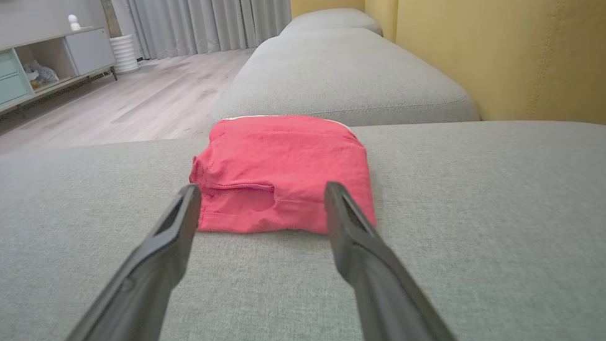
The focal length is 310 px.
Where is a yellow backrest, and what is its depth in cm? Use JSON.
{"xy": [524, 15], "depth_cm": 47.6}
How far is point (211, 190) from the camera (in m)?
0.268
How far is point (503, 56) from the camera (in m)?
0.535
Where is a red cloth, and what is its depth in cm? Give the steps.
Position in the image: (270, 161)
Edge pixels: (190, 174), (368, 174)
Size in the image = 368 - 190 = 178 px
Actual size ≈ 15.3 cm
Depth = focal length · actual size / size in the image = 310 · 15.3 / 178 = 26.6 cm
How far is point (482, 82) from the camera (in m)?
0.605
